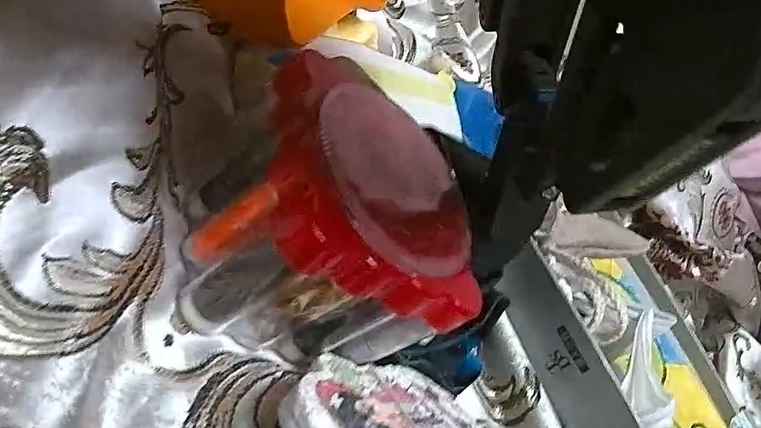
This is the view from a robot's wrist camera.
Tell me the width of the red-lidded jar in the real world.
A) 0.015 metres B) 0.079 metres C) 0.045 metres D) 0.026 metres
B) 0.079 metres
